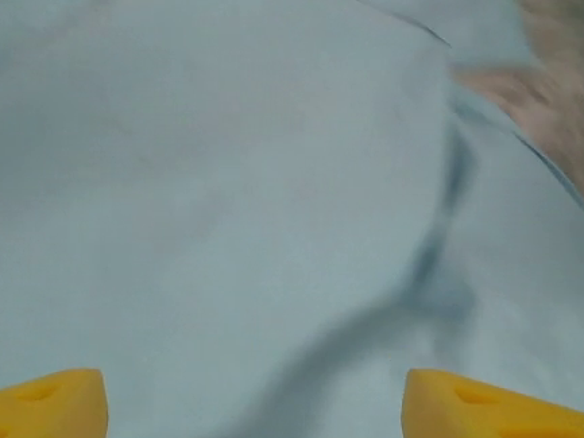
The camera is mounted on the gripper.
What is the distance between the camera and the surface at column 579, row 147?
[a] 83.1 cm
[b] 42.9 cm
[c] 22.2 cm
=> b
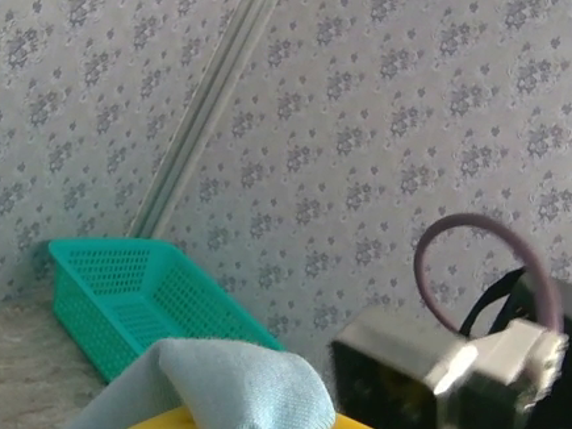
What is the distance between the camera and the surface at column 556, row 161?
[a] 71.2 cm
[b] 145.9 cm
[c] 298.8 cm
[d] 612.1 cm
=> a
